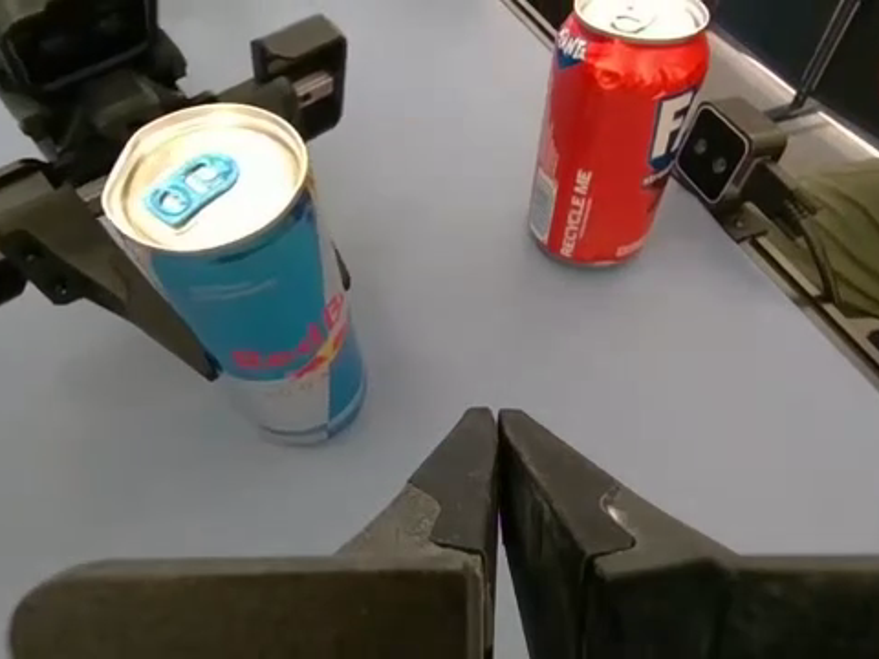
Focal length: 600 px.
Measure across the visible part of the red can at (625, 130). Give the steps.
Actual size ≈ 5.9 cm
Edges: (545, 118), (679, 139)
Size in the image = sqrt((679 - 545)^2 + (139 - 118)^2) = 136 px
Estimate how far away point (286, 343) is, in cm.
18.4
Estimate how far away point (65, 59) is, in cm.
19.2
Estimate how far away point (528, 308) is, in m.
0.300
